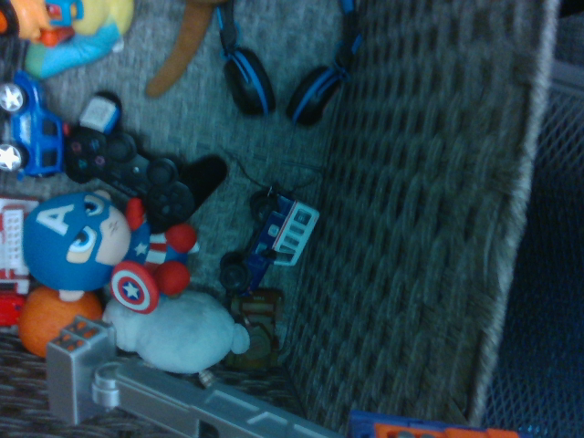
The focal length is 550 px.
1. What's the camera depth reading for the point at (160,236)?
about 20.0 inches
2. distance from camera to the point at (171,284)?
about 19.2 inches
3. If I'm looking through this camera, how far away is the point at (171,215)?
about 19.7 inches
4. Give me the direct distance from the point at (171,215) to the point at (160,236).
about 0.9 inches
